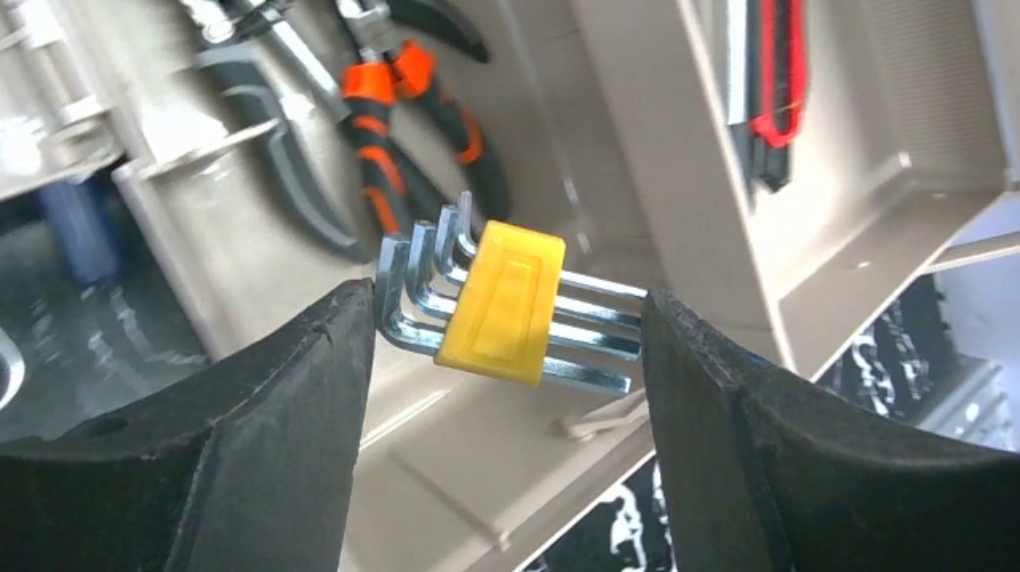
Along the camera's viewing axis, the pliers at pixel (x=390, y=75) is 0.294m out.
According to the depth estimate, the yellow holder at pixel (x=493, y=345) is 0.141m from the camera.
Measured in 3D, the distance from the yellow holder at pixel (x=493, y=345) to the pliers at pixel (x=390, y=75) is 0.182m.
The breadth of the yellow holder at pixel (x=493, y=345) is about 0.020m.
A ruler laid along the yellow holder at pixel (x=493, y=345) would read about 0.032m.
